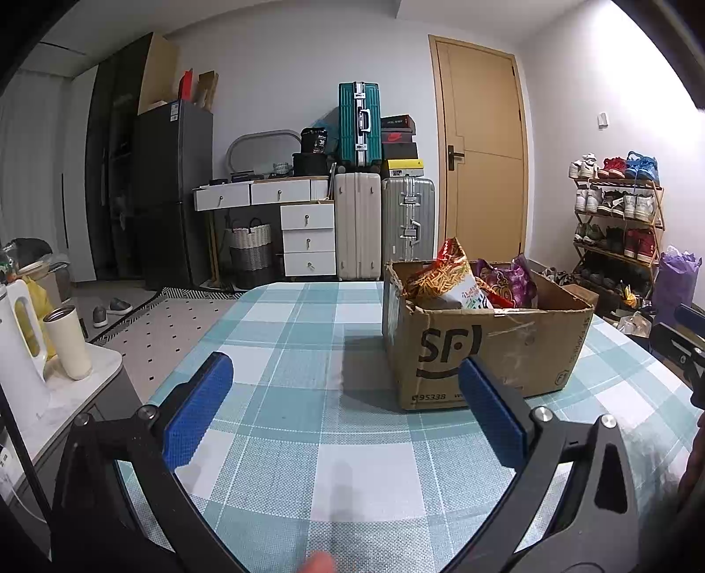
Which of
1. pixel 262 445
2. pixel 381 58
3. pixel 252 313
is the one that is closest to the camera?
pixel 262 445

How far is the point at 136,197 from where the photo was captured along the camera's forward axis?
159.2 cm

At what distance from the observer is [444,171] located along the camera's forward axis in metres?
2.047

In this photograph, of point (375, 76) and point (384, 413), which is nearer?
point (384, 413)

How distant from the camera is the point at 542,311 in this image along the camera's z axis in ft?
0.587

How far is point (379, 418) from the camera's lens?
217mm

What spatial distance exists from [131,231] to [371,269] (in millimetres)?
2004

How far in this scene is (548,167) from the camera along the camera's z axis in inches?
70.10

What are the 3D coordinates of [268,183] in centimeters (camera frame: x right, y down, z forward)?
(-48.4, -60.3, 160.9)

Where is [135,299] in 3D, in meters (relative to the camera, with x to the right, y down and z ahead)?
(-1.567, 0.162, 1.591)

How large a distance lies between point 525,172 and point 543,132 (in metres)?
0.465

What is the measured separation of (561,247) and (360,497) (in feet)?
8.089

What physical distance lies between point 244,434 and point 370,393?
12.7 cm

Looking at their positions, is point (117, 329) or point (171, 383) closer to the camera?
point (171, 383)

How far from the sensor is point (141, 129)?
4.603 ft

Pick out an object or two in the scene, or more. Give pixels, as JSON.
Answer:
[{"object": "cardboard box", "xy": [485, 353]}]

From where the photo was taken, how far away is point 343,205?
165.5cm

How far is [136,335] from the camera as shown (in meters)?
1.141
